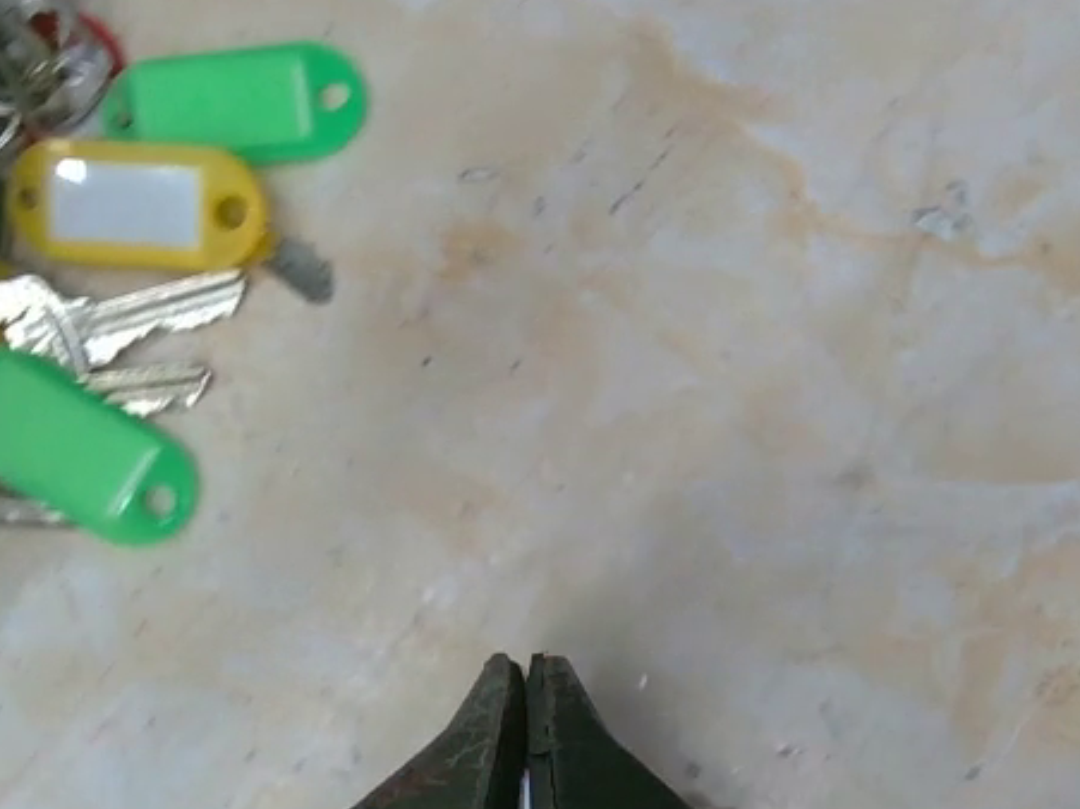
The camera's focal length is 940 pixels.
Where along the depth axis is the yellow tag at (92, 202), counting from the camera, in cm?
17.2 cm
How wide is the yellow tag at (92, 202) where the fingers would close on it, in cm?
2.2 cm
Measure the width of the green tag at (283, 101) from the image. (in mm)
20 mm
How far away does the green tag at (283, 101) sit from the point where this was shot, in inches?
6.9 in
